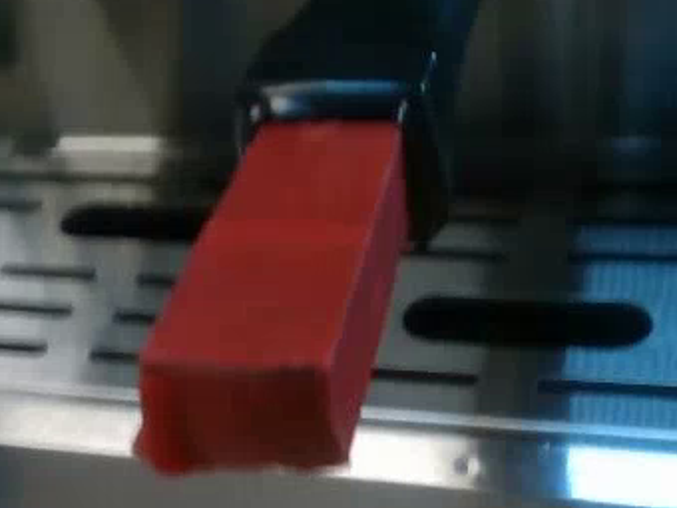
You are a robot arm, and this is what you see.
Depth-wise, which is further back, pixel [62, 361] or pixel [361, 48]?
pixel [62, 361]
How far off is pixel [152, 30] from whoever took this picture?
14.2in
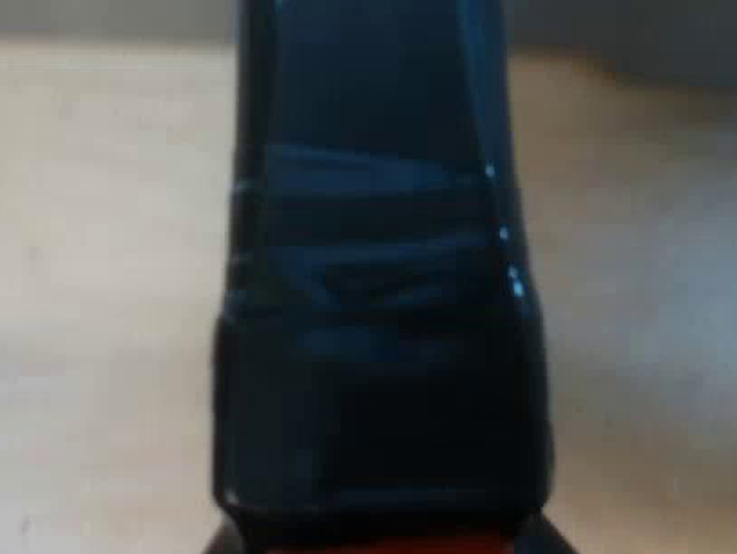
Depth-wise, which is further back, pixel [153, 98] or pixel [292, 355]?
pixel [153, 98]
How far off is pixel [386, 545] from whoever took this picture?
3.4in
